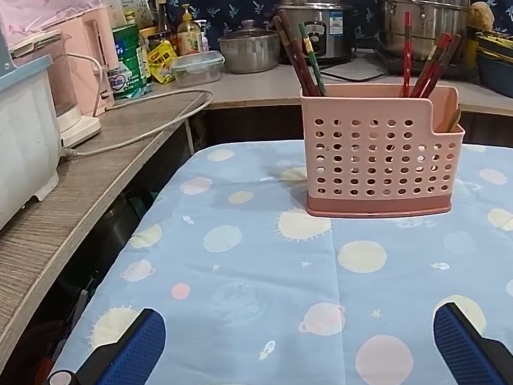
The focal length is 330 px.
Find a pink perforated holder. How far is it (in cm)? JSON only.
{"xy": [377, 157], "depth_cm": 34.8}
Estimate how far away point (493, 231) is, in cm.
35.1
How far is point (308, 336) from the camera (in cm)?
26.5
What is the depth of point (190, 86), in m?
0.82
